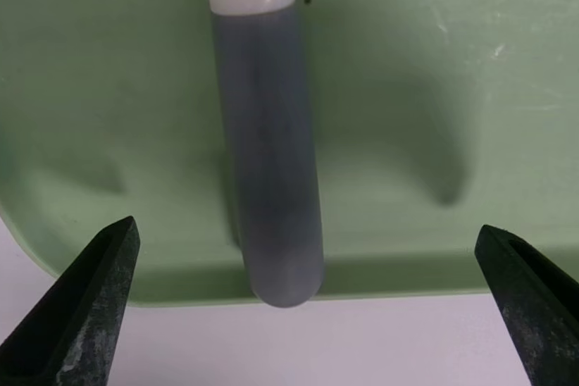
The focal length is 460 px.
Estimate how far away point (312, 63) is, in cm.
10.7
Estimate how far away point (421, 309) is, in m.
0.173
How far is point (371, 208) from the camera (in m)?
0.137
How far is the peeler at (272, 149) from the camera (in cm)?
11.4
